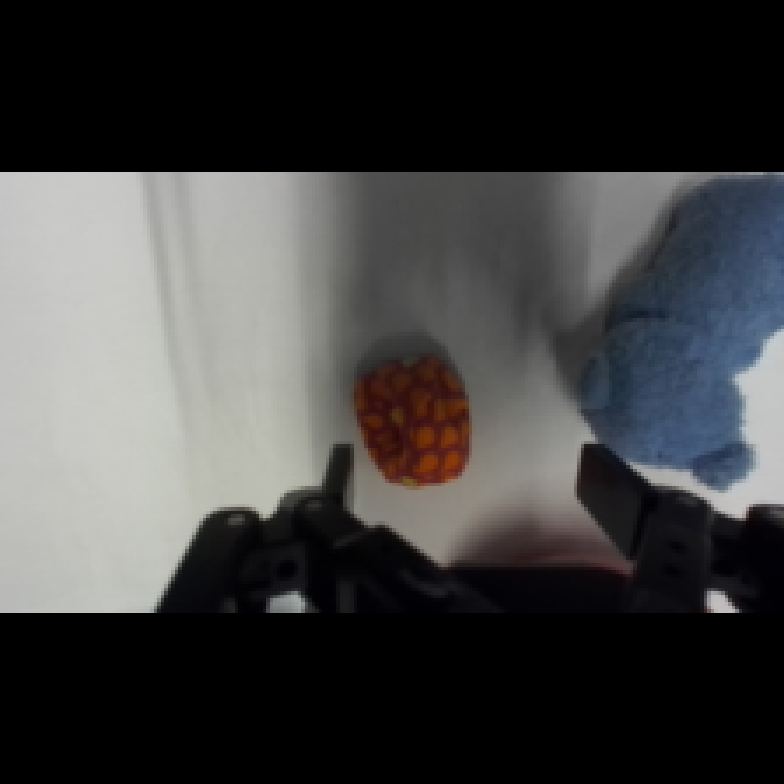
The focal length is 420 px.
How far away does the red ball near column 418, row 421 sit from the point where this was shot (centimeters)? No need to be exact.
around 21cm
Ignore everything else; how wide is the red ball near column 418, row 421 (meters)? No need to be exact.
around 0.06m
